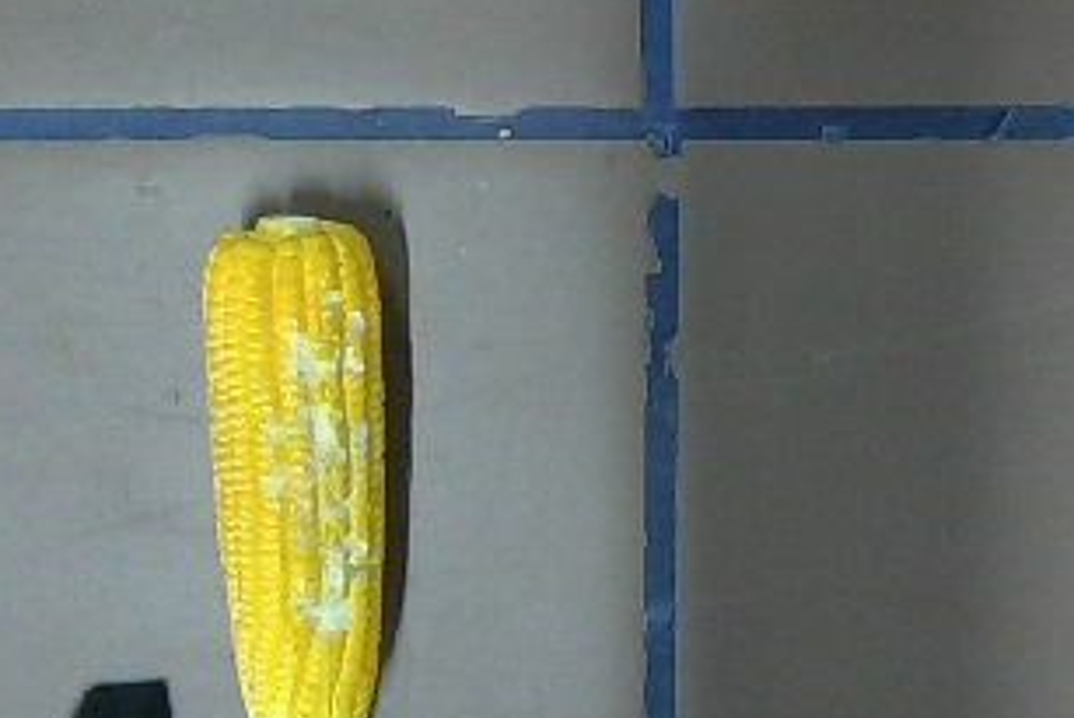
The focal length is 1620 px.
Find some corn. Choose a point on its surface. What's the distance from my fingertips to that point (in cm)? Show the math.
Where the fingertips would meet: pixel (656, 715), depth ~ 16.0 cm
Corn: pixel (292, 302), depth ~ 45.6 cm
Forward = object depth - fingertip depth = 45.6 - 16.0 = 29.6 cm
Right of the fingertips ~ -7.9 cm
Down from the fingertips ~ -1.0 cm
Total distance = sqrt(forward**2 + right**2 + down**2) = sqrt(29.6**2 + (-7.9)**2 + (-1.0)**2) = 30.7 cm
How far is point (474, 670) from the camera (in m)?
0.516
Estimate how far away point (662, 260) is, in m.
0.499
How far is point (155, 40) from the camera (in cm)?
49.4
